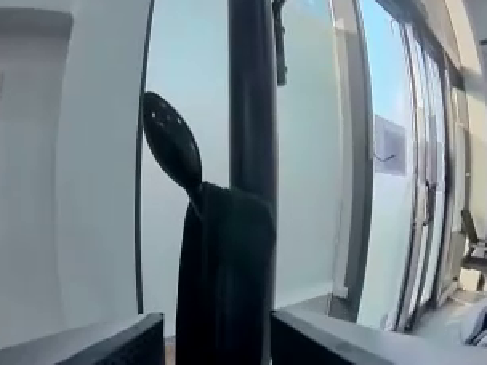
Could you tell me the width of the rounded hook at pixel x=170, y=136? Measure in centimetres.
Maybe 1.8 centimetres.
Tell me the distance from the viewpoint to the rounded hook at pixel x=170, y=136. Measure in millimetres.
The camera is 94 millimetres from the rounded hook at pixel x=170, y=136.
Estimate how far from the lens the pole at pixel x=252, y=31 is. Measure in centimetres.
Approximately 10.6 centimetres.
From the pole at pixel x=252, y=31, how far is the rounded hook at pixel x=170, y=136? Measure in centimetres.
It's about 7.0 centimetres.
